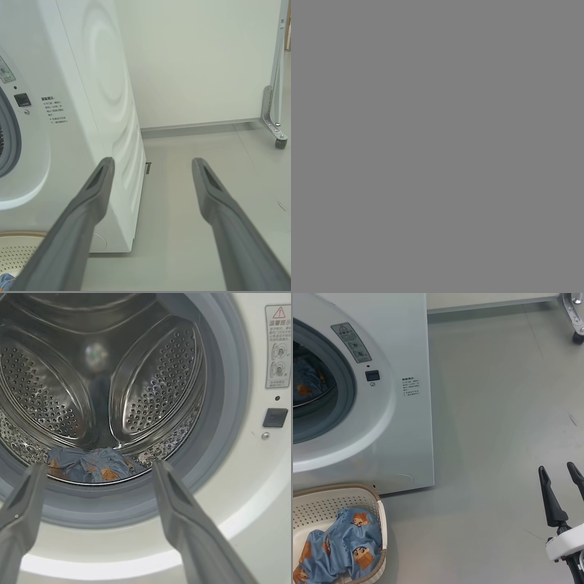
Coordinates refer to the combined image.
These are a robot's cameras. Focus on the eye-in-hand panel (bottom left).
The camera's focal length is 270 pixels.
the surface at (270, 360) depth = 11 inches
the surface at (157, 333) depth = 22 inches
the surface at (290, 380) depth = 11 inches
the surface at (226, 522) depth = 14 inches
